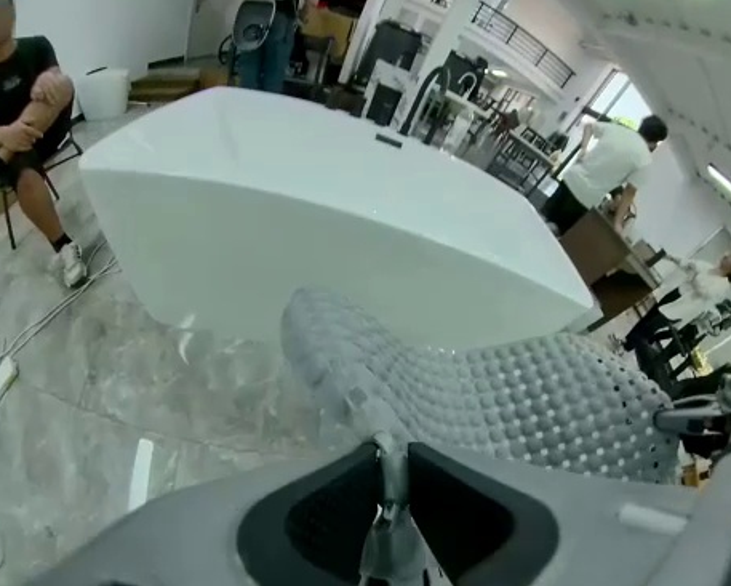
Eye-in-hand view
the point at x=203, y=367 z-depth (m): 0.708
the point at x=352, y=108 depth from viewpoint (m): 2.608
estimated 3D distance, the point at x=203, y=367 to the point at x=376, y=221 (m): 0.716
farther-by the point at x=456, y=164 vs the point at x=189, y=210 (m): 0.539
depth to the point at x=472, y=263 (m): 0.503
